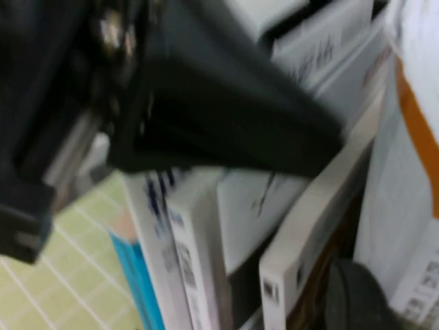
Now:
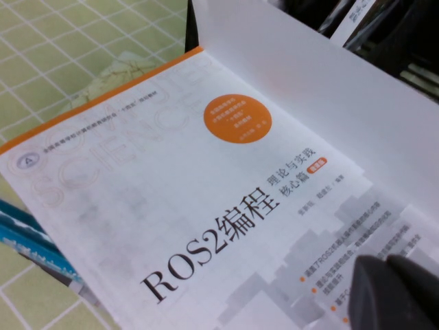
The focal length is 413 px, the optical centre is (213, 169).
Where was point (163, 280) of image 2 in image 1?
out of view
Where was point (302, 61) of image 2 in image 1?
out of view
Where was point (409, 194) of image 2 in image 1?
out of view
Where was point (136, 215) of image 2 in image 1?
out of view
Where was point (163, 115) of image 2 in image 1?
out of view
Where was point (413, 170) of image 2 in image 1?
out of view
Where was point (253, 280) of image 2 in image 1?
out of view
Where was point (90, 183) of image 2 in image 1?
out of view
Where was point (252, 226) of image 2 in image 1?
out of view
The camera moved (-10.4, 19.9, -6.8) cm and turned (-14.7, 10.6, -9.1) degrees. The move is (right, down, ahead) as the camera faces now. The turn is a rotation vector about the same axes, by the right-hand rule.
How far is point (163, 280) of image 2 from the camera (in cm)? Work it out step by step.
Same point in image 1: out of view, so can't triangulate
Depth ≈ 22.5 cm
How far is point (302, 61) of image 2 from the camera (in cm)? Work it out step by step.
Same point in image 1: out of view, so can't triangulate
Depth ≈ 26.2 cm
